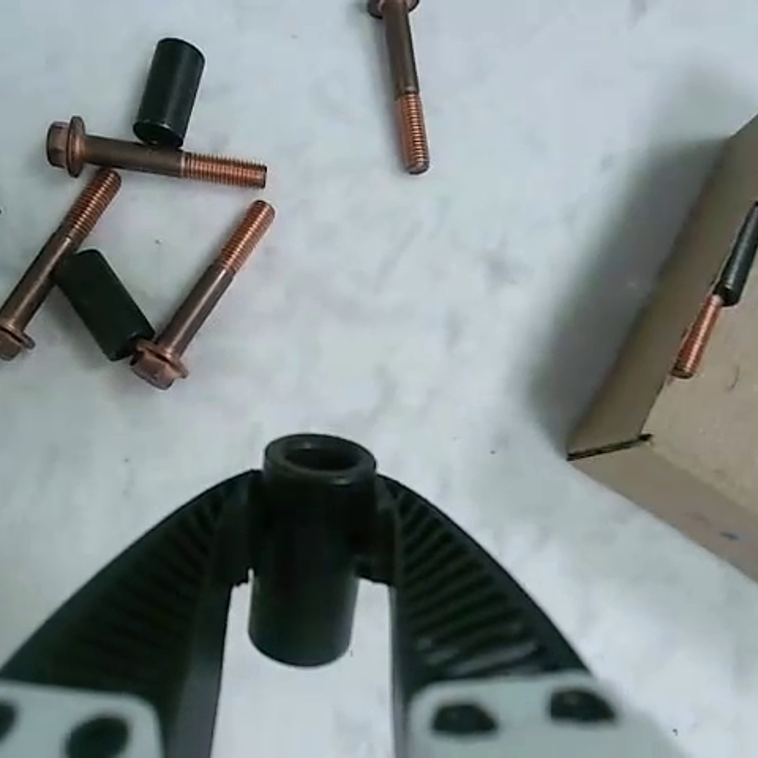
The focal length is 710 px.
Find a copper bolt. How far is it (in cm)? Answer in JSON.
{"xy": [157, 362], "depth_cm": 22.7}
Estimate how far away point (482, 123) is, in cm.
26.6
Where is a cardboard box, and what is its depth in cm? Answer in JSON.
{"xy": [719, 450], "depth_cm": 24.5}
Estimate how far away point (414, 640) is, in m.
0.089
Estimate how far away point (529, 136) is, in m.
0.266
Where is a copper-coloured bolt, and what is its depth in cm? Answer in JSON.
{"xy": [73, 149], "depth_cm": 23.8}
